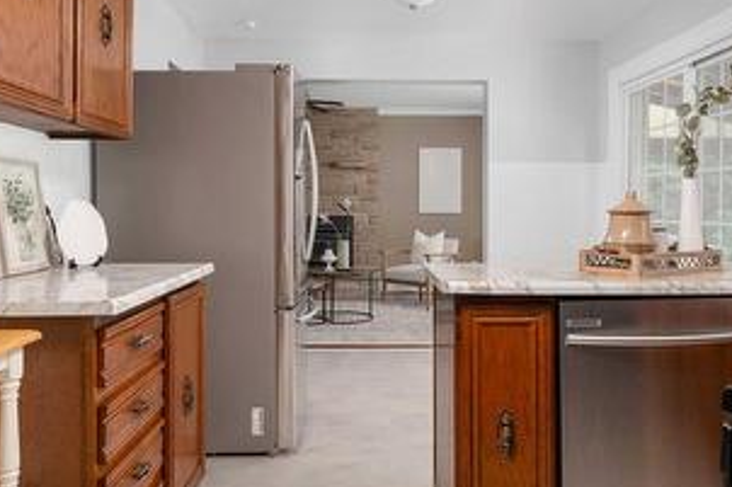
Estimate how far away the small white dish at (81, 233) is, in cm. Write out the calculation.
Edge pixels: (80, 198), (80, 267)
Actual size ~ 25.7 cm
Size in pixels = 267 - 198 = 69 px
Focal length ~ 690 px
Depth = focal length * actual size / size in pixels = 690 * 25.7 / 69 = 257.0 cm
